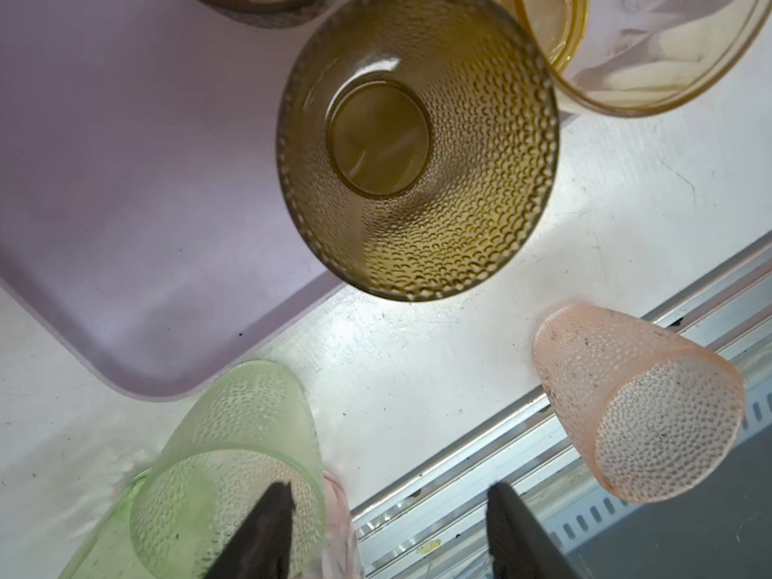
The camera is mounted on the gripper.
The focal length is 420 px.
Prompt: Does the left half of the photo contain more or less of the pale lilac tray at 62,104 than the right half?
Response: more

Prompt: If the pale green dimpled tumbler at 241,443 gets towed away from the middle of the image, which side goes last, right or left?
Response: right

